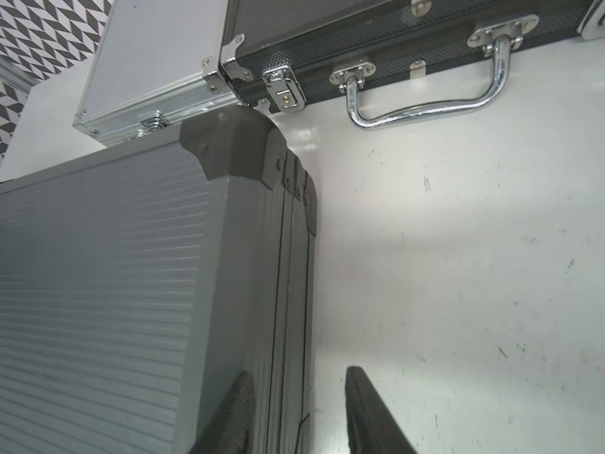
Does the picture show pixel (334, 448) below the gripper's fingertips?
yes

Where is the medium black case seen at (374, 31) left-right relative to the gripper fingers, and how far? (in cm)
6.9 cm to the right

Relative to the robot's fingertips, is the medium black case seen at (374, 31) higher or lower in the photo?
higher

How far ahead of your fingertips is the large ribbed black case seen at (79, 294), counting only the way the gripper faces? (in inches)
2.2 in

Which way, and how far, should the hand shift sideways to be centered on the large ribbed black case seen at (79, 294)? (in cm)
11.5 cm to the left

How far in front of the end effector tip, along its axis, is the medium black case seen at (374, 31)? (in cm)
14.9 cm

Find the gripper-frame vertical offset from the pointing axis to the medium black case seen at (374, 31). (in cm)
12.4 cm up

